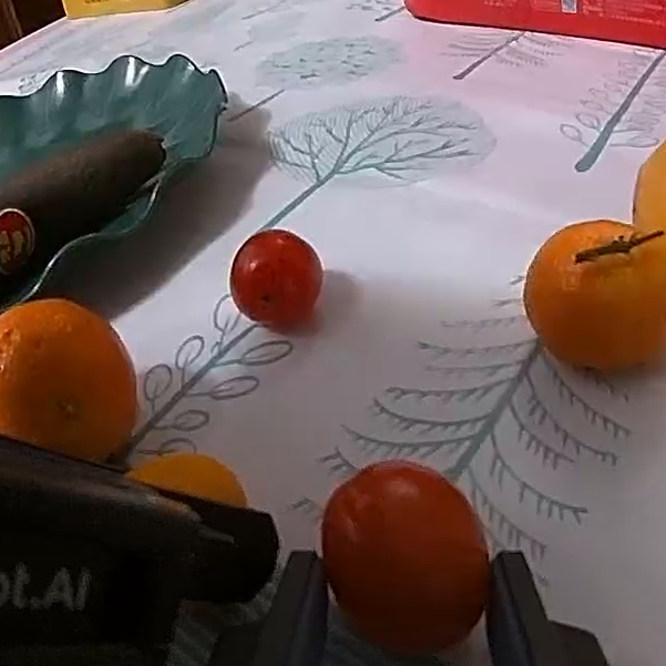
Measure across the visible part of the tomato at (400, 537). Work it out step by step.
Real span ≈ 3.5 cm
Endpoints: (385, 462), (425, 653)
Span in the image = √((425 - 385)² + (653 - 462)²) = 195 px
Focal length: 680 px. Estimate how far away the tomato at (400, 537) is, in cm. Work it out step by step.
Depth = focal length · real span / span in the image = 680 · 3.5 / 195 = 12.2 cm
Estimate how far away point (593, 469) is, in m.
0.154
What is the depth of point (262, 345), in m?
0.194
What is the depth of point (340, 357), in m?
0.187
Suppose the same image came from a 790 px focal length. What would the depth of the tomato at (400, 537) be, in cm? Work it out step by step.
Depth = focal length · real span / span in the image = 790 · 3.5 / 195 = 14.2 cm
